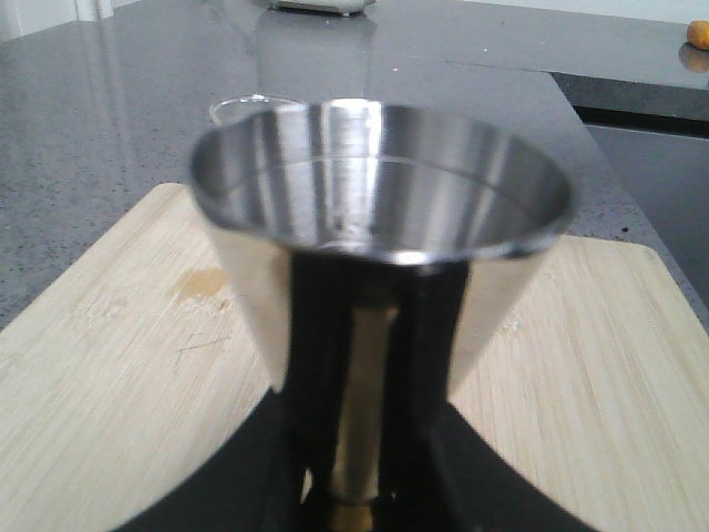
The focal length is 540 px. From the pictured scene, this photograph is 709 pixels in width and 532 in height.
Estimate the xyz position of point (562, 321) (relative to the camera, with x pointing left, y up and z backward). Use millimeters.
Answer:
(-88, -33, -234)

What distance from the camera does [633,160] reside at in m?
0.720

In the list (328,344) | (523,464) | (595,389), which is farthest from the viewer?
(595,389)

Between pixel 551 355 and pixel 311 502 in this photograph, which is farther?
pixel 551 355

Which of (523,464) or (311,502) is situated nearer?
(311,502)

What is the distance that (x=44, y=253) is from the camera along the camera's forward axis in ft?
0.916

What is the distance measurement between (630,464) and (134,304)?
0.620ft

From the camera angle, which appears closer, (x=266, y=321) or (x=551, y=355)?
(x=266, y=321)

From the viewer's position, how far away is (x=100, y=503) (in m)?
0.151

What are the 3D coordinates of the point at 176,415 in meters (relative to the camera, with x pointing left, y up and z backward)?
(0.058, -0.056, -0.178)

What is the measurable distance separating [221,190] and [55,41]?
2.220ft

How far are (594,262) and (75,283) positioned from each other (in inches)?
9.58

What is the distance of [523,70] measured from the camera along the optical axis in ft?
2.280

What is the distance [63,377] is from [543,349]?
17.7cm

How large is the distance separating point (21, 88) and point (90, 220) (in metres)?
0.261

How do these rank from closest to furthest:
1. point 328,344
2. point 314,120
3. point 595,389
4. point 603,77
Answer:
point 328,344 → point 314,120 → point 595,389 → point 603,77

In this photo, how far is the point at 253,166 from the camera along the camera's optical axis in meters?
0.083

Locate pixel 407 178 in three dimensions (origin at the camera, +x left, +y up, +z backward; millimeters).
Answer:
(-9, 11, -94)

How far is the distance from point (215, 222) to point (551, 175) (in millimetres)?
56

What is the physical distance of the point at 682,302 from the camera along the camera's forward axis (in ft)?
0.833

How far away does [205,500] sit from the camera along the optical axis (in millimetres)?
61

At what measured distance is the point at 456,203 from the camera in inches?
3.71

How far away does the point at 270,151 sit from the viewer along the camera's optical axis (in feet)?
0.278
